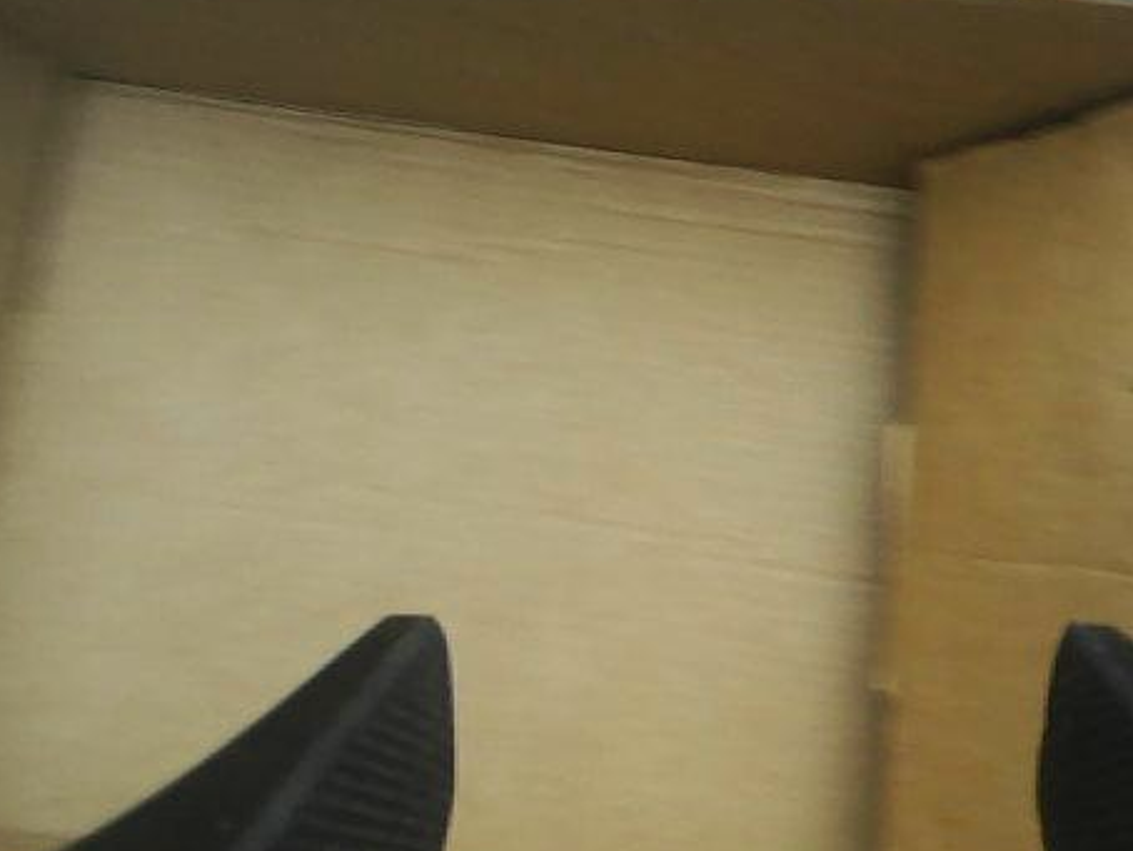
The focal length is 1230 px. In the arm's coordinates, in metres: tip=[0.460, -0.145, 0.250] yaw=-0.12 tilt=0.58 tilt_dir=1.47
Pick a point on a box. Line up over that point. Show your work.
Box: at (757, 340)
Where the gripper would land: (744, 679)
Error right in the image ≈ 0.001 m
Error up in the image ≈ 0.082 m
Image right, in the arm's axes = (cos(yaw), sin(yaw)) = (cos(-0.12), sin(-0.12)) = (0.993, -0.120)
Image up, in the arm's axes = (-sin(yaw), cos(yaw)) = (0.120, 0.993)
Move = error right × image right + error up × image up = 0.001 × (0.993, -0.120) + 0.082 × (0.120, 0.993) = (0.011, 0.081) m
Target = tip + move = (0.460, -0.145) + (0.011, 0.081) = (0.471, -0.064) m
Length of the move = √(0.011² + 0.081²) = 0.082 m
Lined up already (within 0.02 m)? 0.082 ≥ 0.02, so no
